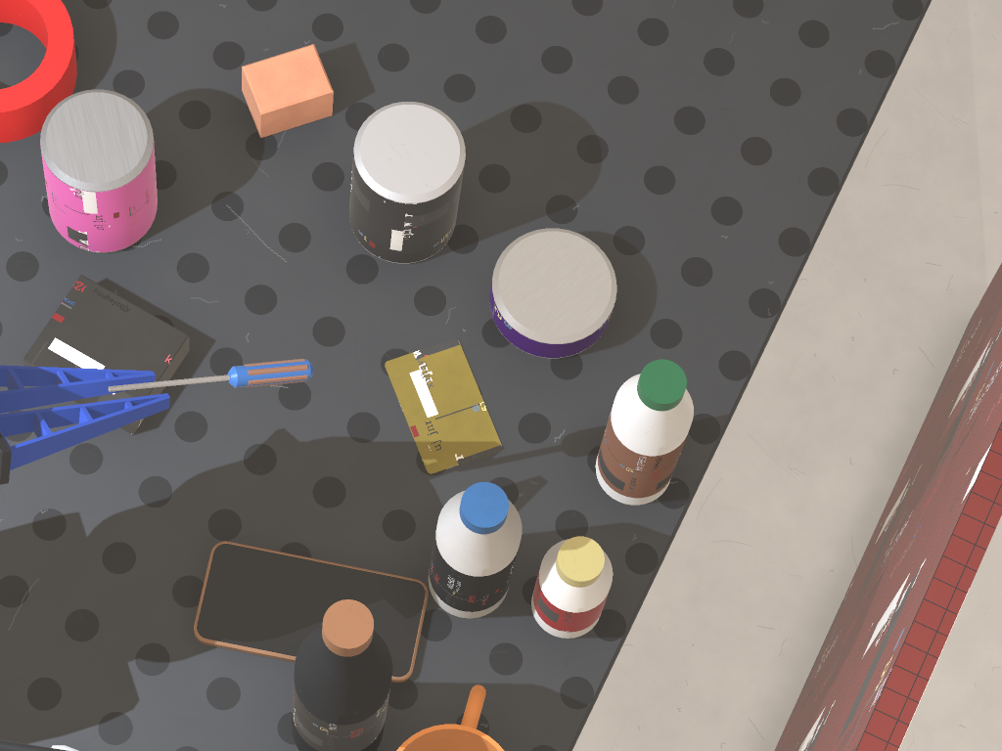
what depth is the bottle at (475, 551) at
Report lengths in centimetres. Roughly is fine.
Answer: Roughly 204 cm
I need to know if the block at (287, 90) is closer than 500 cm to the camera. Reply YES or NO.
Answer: YES
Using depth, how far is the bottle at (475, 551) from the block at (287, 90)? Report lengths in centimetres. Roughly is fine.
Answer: Roughly 39 cm
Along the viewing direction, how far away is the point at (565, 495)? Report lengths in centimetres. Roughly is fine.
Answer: Roughly 219 cm
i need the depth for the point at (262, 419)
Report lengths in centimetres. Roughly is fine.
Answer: Roughly 219 cm
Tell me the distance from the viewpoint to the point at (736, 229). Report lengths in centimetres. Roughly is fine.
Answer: Roughly 227 cm
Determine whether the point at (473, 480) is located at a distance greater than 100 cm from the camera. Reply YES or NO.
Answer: YES
